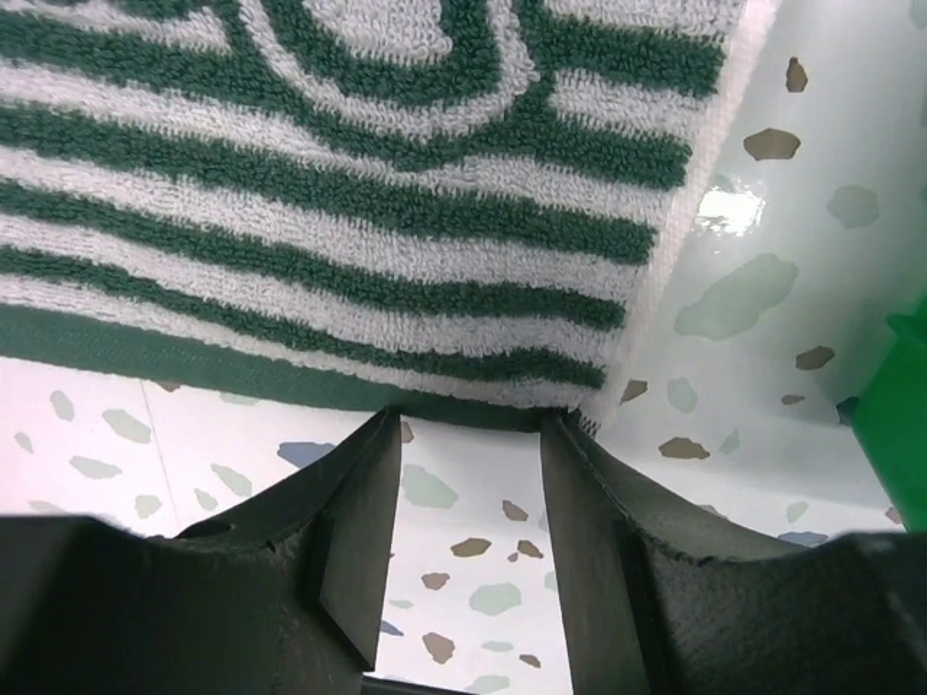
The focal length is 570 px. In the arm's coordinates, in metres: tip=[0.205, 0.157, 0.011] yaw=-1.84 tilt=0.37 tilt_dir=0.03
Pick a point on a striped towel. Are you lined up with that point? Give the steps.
Striped towel: pixel (420, 206)
Going straight down, the gripper lands at: (471, 415)
Error right in the image ≈ -0.010 m
Error up in the image ≈ 0.058 m
Image right, in the arm's axes = (cos(yaw), sin(yaw)) = (cos(-1.84), sin(-1.84)) = (-0.266, -0.964)
Image up, in the arm's axes = (-sin(yaw), cos(yaw)) = (0.964, -0.266)
Move = error right * image right + error up * image up = -0.010 * (-0.266, -0.964) + 0.058 * (0.964, -0.266) = (0.059, -0.006) m
Target = tip + move = (0.205, 0.157) + (0.059, -0.006) = (0.264, 0.151) m
Length of the move = sqrt(0.059^2 + (-0.006)^2) = 0.059 m
Lined up (within 0.02 m)? 0.059 >= 0.02, so no
